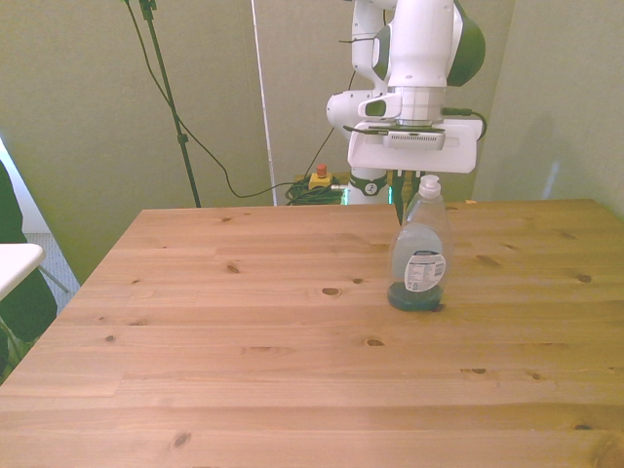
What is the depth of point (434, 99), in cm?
54.8
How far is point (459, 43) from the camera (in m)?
0.598
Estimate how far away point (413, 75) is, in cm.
53.9
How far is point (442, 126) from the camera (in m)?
0.576
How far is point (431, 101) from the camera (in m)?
0.548
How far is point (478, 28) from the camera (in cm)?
60.3
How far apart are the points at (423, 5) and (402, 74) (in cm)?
8.7
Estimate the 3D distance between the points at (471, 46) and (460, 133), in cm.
14.6
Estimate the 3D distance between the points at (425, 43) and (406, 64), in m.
0.036
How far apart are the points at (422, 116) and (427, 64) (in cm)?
6.9
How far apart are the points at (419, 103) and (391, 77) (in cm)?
6.3
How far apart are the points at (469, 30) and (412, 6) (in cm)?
14.3
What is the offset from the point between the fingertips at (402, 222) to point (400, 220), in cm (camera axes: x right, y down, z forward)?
-0.6, -0.3, -1.2
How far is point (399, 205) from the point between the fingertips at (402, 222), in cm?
3.7
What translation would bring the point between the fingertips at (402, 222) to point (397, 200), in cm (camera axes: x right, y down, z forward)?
-1.4, -3.7, -2.4
